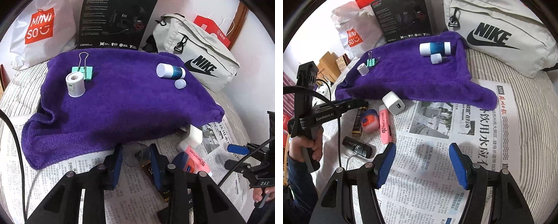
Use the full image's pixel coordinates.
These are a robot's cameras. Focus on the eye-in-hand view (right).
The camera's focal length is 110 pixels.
In camera coordinates, the white-and-blue bottle at x=435, y=48 has a depth of 8.3 in.
Judging by eye, the small white cap at x=436, y=58 is 8.0 in from the camera.
As the crow flies, the pink highlighter at x=384, y=124 to the dark gold tube at x=358, y=120 is 2.7 in.
Going straight from the white-and-blue bottle at x=435, y=48 to the green binder clip at x=371, y=62 covers 8.1 in.
